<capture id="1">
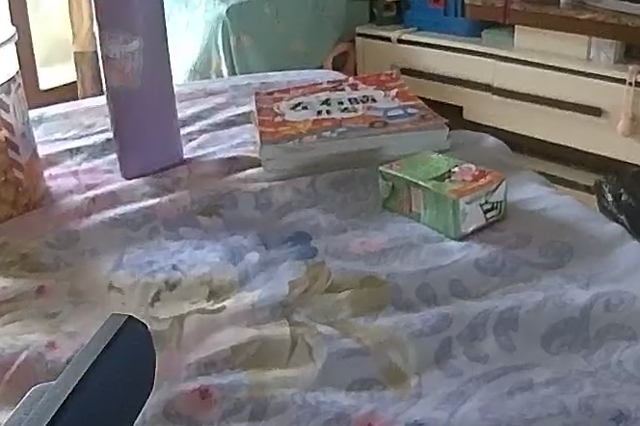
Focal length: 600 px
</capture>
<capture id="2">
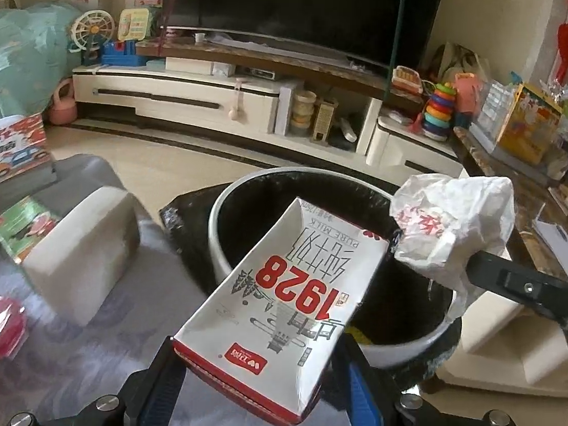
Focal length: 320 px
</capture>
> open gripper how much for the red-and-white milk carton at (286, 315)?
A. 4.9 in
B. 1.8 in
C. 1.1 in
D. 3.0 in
B. 1.8 in
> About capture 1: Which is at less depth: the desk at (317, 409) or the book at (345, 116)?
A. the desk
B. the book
A. the desk
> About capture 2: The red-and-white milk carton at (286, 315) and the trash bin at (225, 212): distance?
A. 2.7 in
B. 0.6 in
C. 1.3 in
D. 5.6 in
D. 5.6 in
